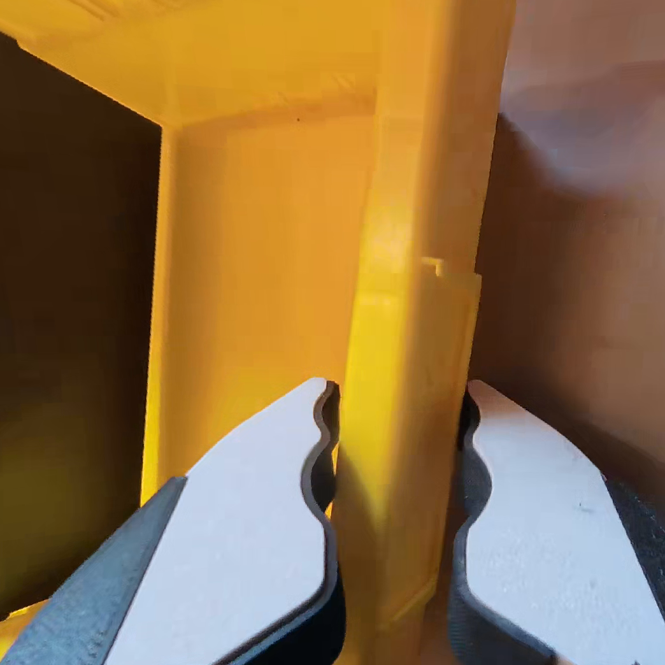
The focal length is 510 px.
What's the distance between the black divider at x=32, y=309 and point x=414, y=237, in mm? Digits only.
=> 151
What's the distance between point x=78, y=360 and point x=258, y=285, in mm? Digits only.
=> 75
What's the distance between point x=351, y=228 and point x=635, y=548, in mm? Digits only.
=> 122
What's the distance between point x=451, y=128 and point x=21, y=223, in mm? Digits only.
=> 152
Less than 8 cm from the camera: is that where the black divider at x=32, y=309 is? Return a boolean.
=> False
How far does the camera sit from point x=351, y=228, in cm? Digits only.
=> 16.6
